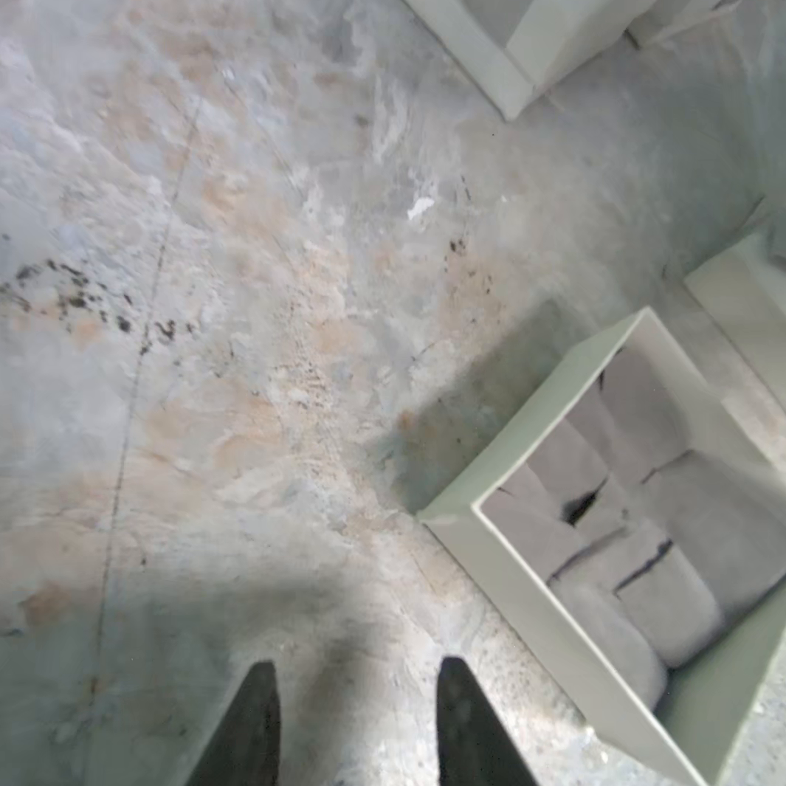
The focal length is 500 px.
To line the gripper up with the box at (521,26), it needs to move 52 mm to the right.
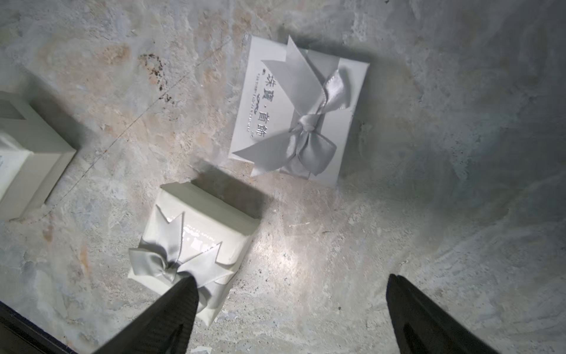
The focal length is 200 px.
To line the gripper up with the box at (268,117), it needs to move 16 mm to the left.
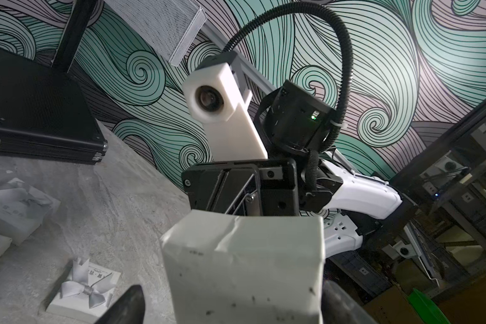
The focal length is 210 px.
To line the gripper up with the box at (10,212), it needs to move 320 mm to the left.
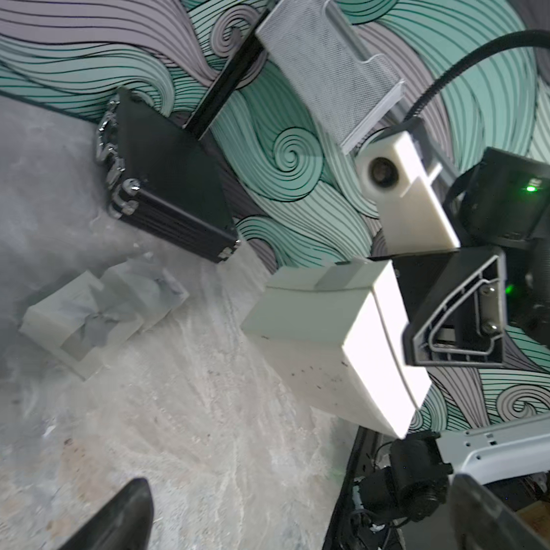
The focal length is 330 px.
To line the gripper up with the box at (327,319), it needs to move 12 mm to the right.
